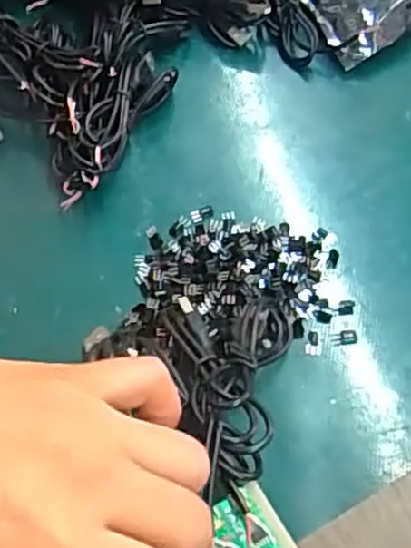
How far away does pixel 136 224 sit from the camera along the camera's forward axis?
1.224ft

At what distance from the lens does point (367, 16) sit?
0.415m

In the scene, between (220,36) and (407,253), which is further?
(220,36)

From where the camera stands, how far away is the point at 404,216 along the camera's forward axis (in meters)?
0.374

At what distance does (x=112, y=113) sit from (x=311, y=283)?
143 mm

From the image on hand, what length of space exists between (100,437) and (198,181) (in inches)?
7.76

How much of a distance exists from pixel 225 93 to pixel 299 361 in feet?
0.572

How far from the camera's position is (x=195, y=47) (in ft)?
1.424

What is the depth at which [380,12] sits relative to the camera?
411mm

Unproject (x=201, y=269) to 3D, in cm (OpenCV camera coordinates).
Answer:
(-0.2, -0.3, 34.9)

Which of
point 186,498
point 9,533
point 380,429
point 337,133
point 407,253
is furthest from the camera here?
point 337,133

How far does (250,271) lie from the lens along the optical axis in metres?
0.349

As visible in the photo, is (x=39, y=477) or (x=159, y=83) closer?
(x=39, y=477)

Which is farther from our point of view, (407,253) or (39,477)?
(407,253)

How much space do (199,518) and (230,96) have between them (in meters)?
0.262

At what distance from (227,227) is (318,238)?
0.157 ft

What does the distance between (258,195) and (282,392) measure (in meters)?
0.108

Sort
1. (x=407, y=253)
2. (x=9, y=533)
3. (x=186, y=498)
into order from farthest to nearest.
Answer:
(x=407, y=253)
(x=186, y=498)
(x=9, y=533)

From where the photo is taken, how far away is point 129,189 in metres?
0.386

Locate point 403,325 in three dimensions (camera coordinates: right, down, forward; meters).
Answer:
(0.095, 0.024, 0.343)

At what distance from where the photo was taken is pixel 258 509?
270 mm

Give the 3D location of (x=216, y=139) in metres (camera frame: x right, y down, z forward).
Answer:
(0.006, -0.079, 0.400)

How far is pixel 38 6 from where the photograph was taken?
0.426 meters
